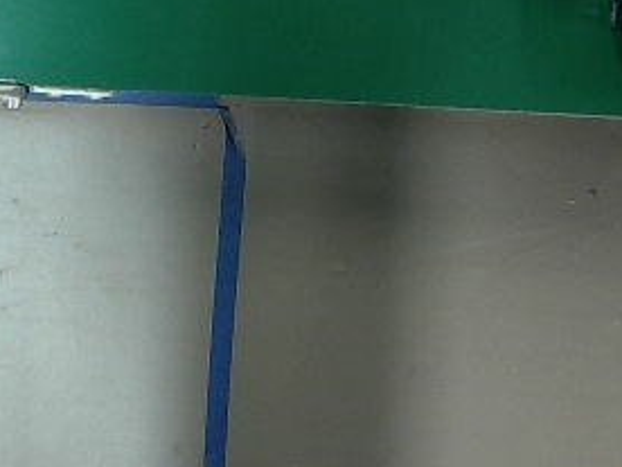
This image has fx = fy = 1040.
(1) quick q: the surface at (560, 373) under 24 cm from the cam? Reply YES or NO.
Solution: NO.
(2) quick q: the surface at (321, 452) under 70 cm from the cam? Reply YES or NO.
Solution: YES.
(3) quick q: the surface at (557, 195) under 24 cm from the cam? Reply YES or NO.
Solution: NO.
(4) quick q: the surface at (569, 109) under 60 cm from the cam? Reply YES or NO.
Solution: YES.
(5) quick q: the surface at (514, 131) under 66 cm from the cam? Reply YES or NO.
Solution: YES.
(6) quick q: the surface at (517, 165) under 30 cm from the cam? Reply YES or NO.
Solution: NO.
